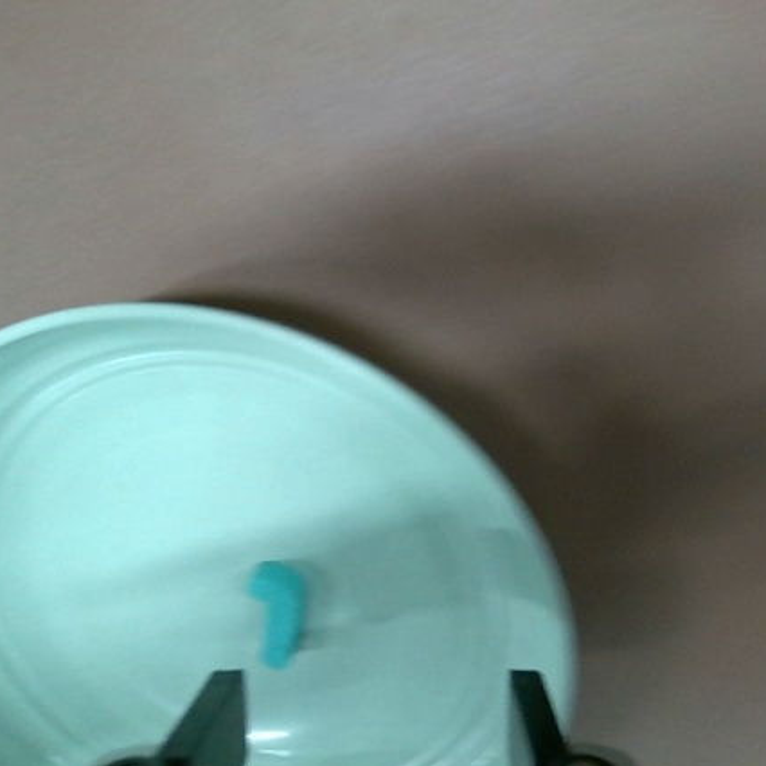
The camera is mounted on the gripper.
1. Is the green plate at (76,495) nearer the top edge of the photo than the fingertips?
yes
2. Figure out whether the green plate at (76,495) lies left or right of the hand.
left
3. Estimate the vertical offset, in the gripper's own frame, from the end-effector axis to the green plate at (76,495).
up 43 millimetres
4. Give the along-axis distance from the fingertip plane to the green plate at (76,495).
37 millimetres
